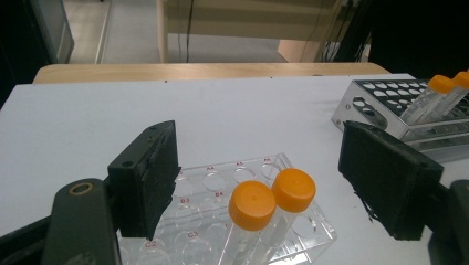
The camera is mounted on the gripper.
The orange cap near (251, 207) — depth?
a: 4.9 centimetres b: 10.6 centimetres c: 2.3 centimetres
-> b: 10.6 centimetres
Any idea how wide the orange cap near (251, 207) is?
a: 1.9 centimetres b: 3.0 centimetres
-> a: 1.9 centimetres
